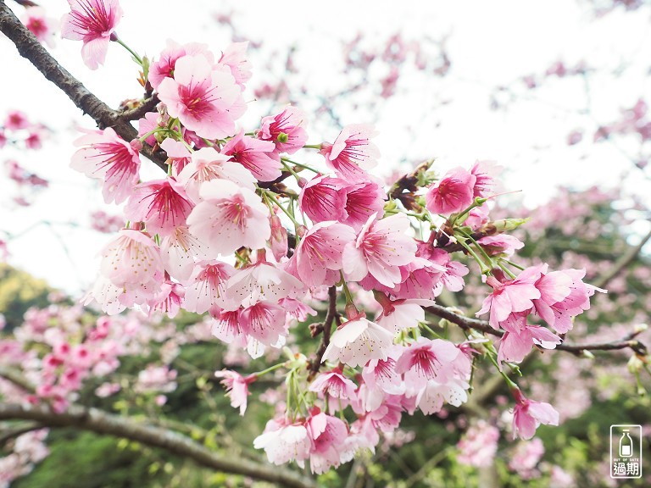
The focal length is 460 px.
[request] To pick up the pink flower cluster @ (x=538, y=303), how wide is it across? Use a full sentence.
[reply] The true width of the pink flower cluster @ (x=538, y=303) is 3.7 cm.
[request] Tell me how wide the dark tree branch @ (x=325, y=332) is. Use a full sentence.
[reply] The physical width of the dark tree branch @ (x=325, y=332) comes out to 0.5 cm.
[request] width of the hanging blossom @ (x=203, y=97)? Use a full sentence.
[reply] To fit around the hanging blossom @ (x=203, y=97), the fingers should spread 2.8 cm.
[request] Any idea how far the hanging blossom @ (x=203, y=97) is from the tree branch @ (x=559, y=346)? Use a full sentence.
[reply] From the hanging blossom @ (x=203, y=97) to the tree branch @ (x=559, y=346) it is 17.6 cm.
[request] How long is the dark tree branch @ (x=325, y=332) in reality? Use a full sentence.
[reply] A ruler laid along the dark tree branch @ (x=325, y=332) would read about 4.0 cm.
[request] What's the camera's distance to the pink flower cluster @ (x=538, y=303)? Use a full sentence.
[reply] In camera coordinates, the pink flower cluster @ (x=538, y=303) has a depth of 16.1 cm.
